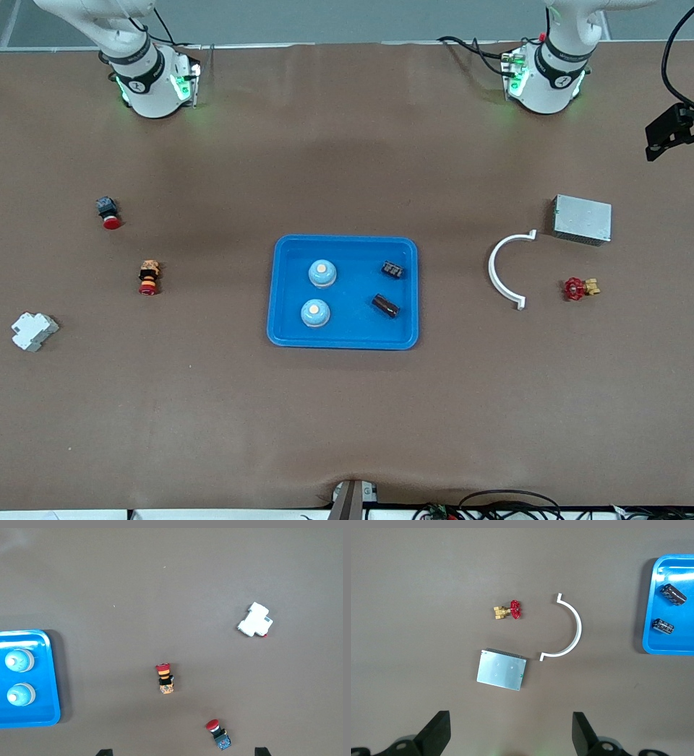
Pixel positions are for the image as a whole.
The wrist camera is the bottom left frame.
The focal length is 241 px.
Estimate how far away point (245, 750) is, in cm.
67.9
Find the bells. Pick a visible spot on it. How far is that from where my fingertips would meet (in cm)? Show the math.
Where the fingertips would meet: at (184, 752), depth ≈ 16.4 cm
Bells: at (19, 660), depth ≈ 61.8 cm
Ahead = object depth − fingertip depth = 61.8 − 16.4 = 45.4 cm
Right of the fingertips ≈ -45.9 cm
Down from the fingertips ≈ -7.1 cm
Distance = √(ahead² + right² + down²) = √(45.4² + (-45.9)² + (-7.1)²) = 64.9 cm
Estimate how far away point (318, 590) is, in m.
0.611
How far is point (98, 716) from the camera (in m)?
0.680
